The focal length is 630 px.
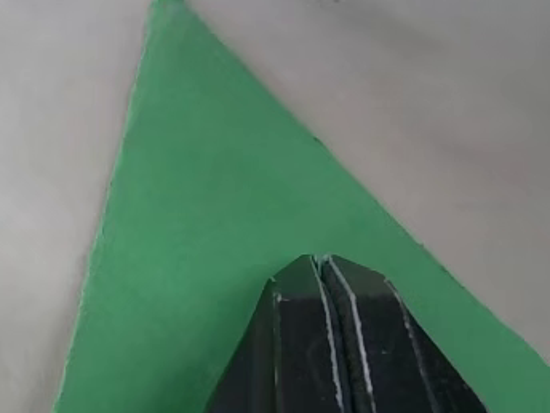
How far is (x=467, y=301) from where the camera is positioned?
11.1 cm

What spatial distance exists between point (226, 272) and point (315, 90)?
0.054m

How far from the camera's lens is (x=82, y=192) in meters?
0.110

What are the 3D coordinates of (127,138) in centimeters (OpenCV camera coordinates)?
(-2.7, -1.2, 11.4)

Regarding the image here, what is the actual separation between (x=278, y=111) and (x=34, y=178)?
0.154ft

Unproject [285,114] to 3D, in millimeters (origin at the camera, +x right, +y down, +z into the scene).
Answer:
(2, -18, 124)

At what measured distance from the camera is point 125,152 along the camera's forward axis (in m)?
0.112

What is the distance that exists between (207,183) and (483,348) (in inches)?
2.14

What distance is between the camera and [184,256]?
99mm

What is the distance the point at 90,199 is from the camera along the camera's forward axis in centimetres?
10.9

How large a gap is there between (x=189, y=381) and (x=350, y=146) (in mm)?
63

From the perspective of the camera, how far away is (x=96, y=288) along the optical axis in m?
0.096

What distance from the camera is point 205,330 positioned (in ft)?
0.298

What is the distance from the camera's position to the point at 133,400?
0.279ft

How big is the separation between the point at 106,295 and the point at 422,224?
61mm

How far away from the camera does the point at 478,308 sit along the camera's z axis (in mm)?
111

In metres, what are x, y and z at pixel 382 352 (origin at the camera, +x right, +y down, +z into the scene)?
(0.011, 0.015, 0.066)
